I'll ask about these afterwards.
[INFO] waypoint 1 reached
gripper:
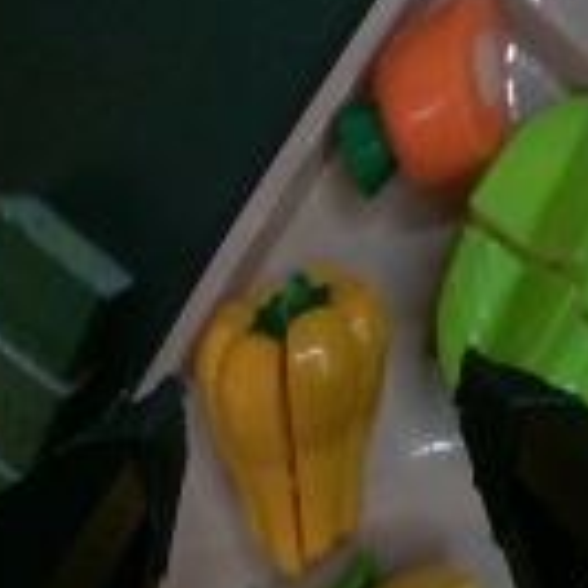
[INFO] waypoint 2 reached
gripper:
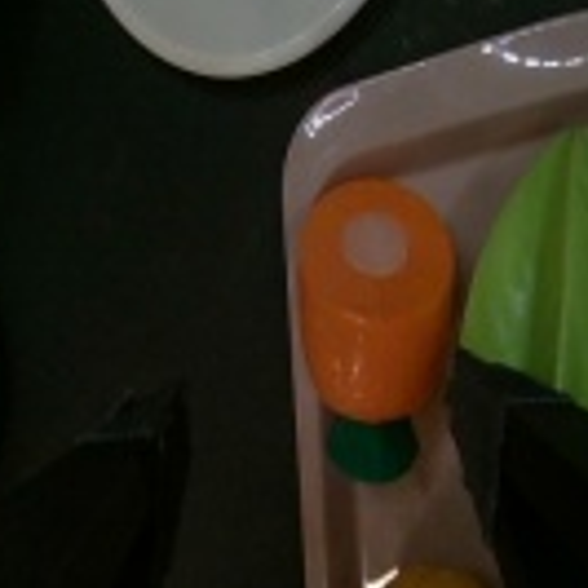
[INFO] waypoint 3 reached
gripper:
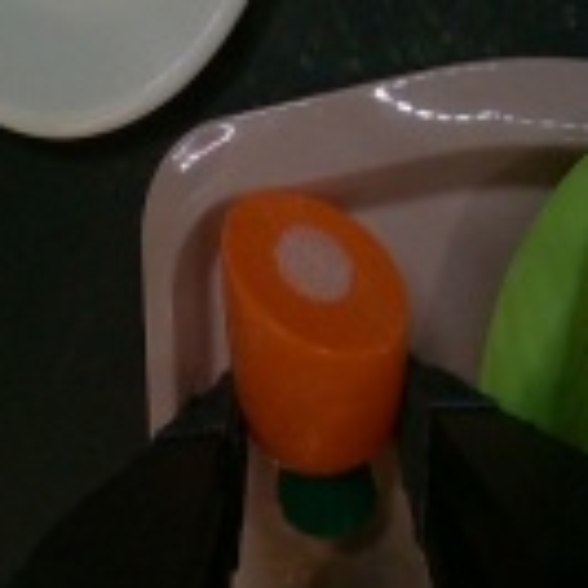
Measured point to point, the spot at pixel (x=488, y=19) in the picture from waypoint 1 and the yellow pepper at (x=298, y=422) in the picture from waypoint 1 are 0.096 m apart.
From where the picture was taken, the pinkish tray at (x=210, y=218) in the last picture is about 0.145 m away.
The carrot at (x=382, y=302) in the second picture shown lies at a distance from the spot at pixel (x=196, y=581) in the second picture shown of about 0.091 m.
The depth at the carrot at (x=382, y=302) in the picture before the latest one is 0.150 m.
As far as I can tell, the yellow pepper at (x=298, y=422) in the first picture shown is 0.171 m from the camera.
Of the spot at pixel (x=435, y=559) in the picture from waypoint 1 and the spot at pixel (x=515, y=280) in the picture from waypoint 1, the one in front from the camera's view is the spot at pixel (x=515, y=280) in the picture from waypoint 1.
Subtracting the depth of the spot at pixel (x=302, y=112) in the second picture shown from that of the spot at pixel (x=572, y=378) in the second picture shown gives -0.045 m.
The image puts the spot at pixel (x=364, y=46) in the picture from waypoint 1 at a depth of 0.199 m.
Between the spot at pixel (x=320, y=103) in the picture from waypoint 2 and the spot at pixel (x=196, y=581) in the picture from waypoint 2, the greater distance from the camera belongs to the spot at pixel (x=196, y=581) in the picture from waypoint 2.
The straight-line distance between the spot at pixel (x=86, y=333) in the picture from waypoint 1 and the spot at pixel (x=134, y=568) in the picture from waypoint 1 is 0.073 m.
